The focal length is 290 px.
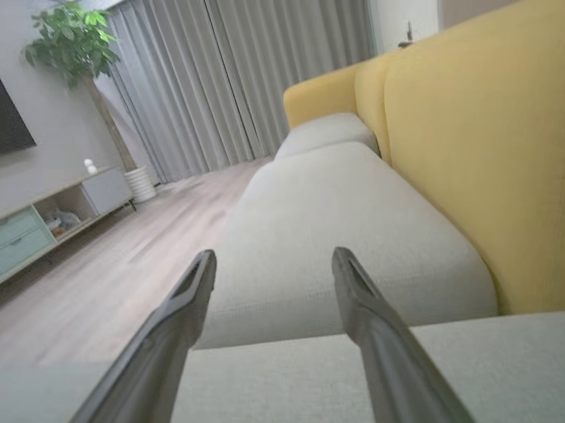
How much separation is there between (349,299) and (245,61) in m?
3.610

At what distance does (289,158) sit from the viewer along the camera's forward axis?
1.375 m

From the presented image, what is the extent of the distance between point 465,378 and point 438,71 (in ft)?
2.068

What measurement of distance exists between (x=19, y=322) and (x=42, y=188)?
139.2cm

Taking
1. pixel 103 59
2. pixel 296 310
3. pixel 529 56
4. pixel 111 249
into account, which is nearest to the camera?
pixel 529 56

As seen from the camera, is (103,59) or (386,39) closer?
(386,39)

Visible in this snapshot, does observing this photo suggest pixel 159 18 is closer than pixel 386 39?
No

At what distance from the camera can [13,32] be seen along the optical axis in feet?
7.837

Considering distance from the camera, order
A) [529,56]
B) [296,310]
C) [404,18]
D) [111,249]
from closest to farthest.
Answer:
[529,56] < [296,310] < [404,18] < [111,249]

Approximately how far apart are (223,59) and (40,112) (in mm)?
1861

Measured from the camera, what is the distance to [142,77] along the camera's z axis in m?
3.452

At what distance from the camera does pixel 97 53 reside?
265.8 cm

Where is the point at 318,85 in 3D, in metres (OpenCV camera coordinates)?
(0.295, -1.049, 2.513)

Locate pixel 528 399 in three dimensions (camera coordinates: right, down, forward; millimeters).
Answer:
(204, 155, 225)

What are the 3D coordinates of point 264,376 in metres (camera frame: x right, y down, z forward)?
(-0.020, 0.187, 0.313)

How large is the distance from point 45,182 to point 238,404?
2916 millimetres

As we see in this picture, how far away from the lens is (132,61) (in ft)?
11.127

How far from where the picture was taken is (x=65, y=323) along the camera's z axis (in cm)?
126.4

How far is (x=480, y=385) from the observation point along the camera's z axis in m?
0.247

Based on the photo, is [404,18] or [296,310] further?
[404,18]

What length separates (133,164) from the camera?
10.490ft

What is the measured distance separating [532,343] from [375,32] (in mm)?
3239

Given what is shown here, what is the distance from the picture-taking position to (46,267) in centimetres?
208.6
